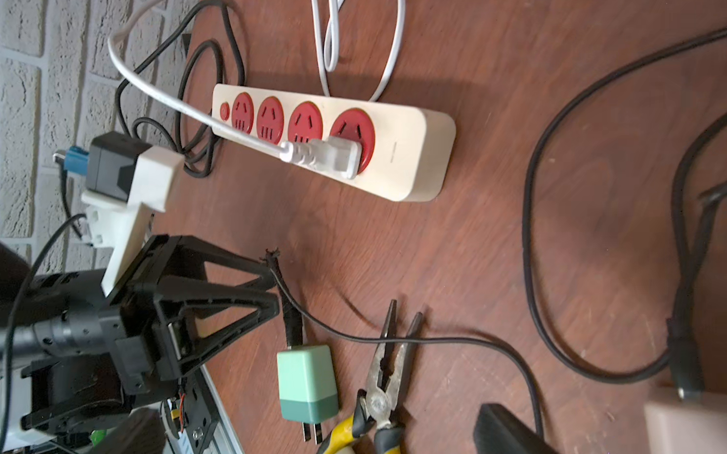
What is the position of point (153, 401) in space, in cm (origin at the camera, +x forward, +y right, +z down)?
(36.6, -25.7, 19.9)

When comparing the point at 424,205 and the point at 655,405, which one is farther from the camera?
the point at 424,205

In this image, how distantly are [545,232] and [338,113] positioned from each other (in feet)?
0.401

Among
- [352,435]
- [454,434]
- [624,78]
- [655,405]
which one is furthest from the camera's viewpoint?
[352,435]

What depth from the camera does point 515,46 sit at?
6.75 inches

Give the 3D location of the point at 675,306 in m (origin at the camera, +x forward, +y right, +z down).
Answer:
(0.131, 0.108, 0.027)

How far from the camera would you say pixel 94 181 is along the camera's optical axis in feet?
0.586

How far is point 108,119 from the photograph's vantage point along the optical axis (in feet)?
1.552

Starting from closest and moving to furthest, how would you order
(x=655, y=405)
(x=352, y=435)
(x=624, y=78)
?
1. (x=655, y=405)
2. (x=624, y=78)
3. (x=352, y=435)

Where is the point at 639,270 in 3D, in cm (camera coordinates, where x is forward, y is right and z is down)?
(14.1, 10.4, 1.6)

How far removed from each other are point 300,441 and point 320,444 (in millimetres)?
30

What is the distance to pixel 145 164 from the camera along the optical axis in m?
0.179

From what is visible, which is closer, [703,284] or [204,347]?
[703,284]

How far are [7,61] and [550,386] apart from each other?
63.6cm

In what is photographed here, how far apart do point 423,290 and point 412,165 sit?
7.0cm

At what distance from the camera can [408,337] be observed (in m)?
0.194

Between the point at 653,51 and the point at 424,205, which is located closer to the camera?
the point at 653,51

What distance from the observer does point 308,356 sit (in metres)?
0.222

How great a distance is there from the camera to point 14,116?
0.397m

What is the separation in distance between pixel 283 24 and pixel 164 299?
0.236 meters

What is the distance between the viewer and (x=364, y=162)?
0.184 meters

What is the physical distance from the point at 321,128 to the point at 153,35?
439 millimetres

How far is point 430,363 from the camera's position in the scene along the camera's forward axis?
19.1 centimetres
